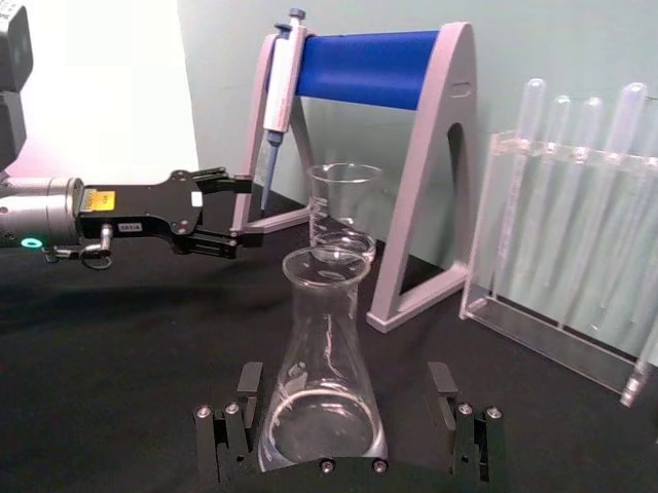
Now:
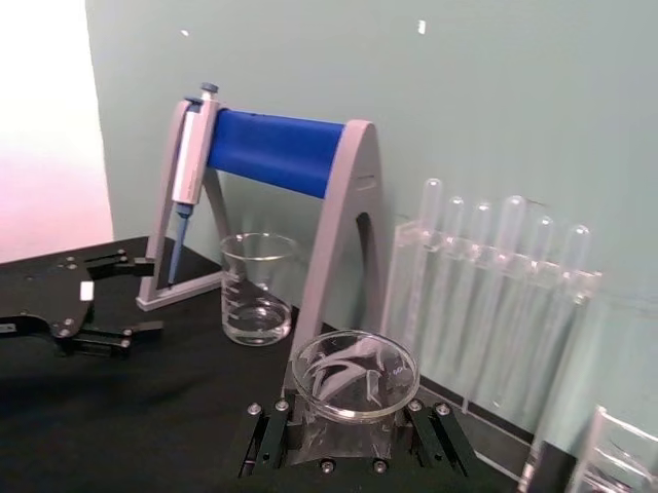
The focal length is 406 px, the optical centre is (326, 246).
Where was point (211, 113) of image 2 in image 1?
[299, 39]
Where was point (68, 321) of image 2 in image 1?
[184, 222]
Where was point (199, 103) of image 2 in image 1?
[288, 29]
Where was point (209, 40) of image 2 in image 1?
out of view
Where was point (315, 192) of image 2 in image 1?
[406, 105]
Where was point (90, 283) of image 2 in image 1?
[199, 193]
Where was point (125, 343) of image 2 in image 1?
[233, 243]
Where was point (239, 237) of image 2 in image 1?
[325, 167]
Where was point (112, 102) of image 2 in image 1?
[198, 53]
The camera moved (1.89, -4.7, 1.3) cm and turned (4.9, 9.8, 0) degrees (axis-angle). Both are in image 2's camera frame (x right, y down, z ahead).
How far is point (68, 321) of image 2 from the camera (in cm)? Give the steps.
In image 1: (184, 222)
Lens distortion: small
Corrected for the turn = (184, 222) rotated by (-4.9, -9.8, 0) degrees = (100, 256)
Shift in y = 256 - 321 = -65 px
Pixels from centre = 256 - 246 = 10 px
Depth = (focal length × move down - pixels from centre × move ahead) / shift = (406 × (-4.7) - 10 × 1.3) / (-65) = (-1908.2 - 13) / (-65) = -1921.2 / (-65) = 29.6 cm
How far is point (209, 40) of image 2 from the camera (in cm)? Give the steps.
In image 1: out of view, so can't triangulate
Estimated depth ≈ 58.6 cm
